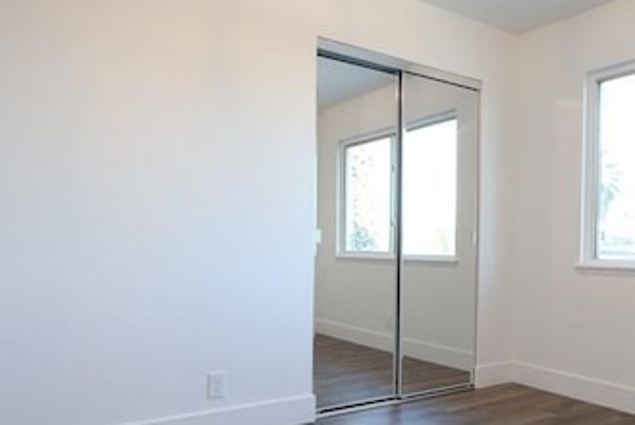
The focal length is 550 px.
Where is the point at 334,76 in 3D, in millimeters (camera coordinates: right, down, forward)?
(139, -848, 3654)

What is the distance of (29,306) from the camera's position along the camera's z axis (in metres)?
2.63

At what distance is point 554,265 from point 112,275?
269cm

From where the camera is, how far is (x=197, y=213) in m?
2.97

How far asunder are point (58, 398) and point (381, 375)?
194cm

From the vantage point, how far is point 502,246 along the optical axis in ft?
13.0

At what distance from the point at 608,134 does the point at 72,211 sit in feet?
10.2

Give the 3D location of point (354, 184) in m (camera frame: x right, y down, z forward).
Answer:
(0.29, -0.20, 4.15)

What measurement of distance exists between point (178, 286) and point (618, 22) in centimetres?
302

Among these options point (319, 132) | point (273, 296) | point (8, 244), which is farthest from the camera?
point (319, 132)

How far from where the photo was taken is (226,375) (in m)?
2.98

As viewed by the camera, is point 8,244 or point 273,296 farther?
point 273,296

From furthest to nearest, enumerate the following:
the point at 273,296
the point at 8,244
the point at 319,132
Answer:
the point at 319,132 → the point at 273,296 → the point at 8,244

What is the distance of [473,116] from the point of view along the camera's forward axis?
155 inches

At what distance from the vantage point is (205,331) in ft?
9.67

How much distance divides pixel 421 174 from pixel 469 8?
3.74 ft

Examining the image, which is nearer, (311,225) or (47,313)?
(47,313)

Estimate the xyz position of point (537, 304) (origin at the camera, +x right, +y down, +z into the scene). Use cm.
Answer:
(159, 66, 373)

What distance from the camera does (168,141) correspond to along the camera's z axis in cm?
293

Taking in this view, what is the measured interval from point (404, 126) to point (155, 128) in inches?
62.1

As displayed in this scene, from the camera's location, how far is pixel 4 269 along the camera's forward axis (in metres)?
2.61

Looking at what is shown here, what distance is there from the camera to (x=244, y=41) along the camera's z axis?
3.12 metres
